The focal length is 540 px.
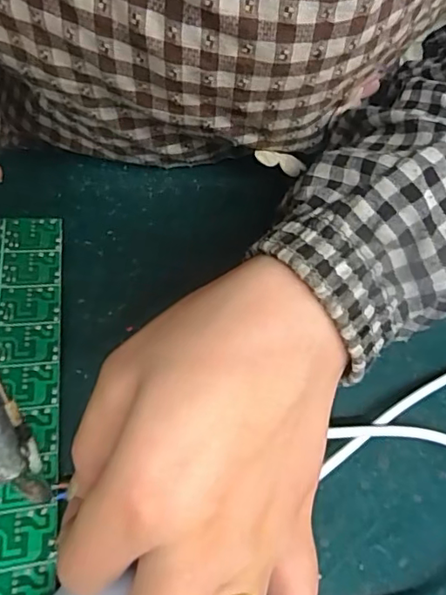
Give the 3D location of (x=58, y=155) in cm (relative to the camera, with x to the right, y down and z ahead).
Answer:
(-9.5, -8.5, 31.3)

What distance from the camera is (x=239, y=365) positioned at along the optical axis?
179 mm

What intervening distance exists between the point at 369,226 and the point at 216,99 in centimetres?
8.1

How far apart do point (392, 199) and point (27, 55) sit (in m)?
0.156

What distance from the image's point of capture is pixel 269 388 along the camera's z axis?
182 mm

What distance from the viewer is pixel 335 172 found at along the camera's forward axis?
20.7cm

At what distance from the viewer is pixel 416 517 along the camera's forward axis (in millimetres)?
249

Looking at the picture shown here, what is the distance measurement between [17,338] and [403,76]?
0.766ft

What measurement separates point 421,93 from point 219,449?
7.16 inches

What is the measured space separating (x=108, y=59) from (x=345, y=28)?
91 mm

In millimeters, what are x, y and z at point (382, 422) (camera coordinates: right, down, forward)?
(72, 52, 251)

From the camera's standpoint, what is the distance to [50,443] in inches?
9.75

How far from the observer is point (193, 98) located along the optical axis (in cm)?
21.3

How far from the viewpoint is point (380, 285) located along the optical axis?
0.194 m

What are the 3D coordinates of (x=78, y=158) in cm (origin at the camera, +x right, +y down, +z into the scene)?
(-8.4, -8.4, 31.3)

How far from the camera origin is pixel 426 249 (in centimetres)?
19.2

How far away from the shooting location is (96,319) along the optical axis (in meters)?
0.281
